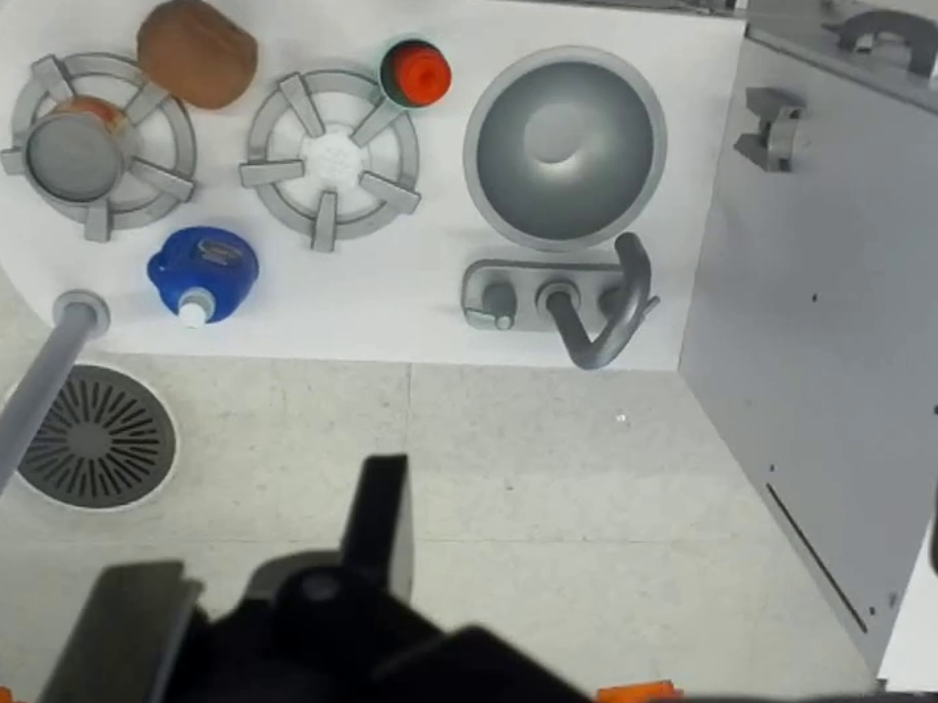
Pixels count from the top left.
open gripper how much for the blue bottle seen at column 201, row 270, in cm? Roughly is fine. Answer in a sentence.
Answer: To fit around the blue bottle seen at column 201, row 270, the fingers should spread 8 centimeters.
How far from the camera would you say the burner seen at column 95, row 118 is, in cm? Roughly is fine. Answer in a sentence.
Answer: The burner seen at column 95, row 118 lies at roughly 65 centimeters from the camera.
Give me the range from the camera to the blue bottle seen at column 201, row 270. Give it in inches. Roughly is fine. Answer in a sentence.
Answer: The range from the camera to the blue bottle seen at column 201, row 270 is 29 inches.
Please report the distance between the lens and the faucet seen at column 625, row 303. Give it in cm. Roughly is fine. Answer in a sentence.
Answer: The distance between the lens and the faucet seen at column 625, row 303 is 67 centimeters.
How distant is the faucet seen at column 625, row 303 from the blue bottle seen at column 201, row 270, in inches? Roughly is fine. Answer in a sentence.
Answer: The straight-line distance between the blue bottle seen at column 201, row 270 and the faucet seen at column 625, row 303 is 12 inches.
